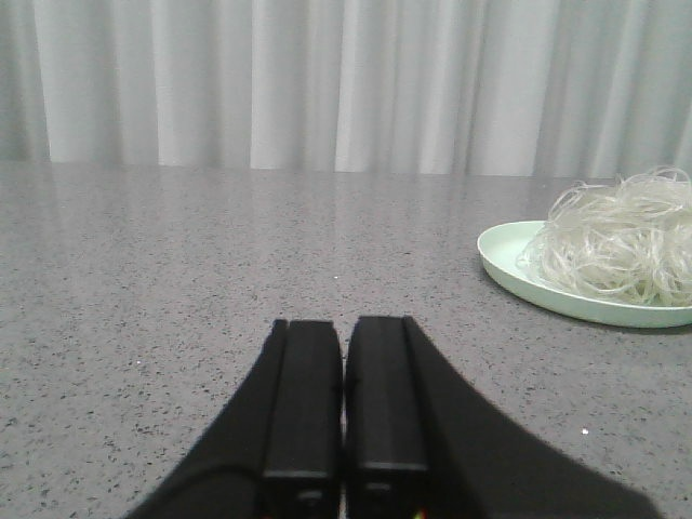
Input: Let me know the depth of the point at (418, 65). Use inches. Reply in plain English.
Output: Relative to the camera, the point at (418, 65) sits at a depth of 30.2 in.
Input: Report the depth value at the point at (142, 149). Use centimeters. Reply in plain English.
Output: The camera is separated from the point at (142, 149) by 78.9 cm.
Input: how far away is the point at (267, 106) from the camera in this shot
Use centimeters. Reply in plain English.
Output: The camera sees the point at (267, 106) at a depth of 76.4 cm.
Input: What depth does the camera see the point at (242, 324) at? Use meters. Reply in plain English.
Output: Seen from the camera, the point at (242, 324) lies at a depth of 0.342 m.
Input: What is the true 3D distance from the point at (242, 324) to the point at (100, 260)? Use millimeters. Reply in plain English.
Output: In the real scene, the point at (242, 324) and the point at (100, 260) are separated by 169 mm, point to point.
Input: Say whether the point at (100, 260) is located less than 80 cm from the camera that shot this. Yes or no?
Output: yes
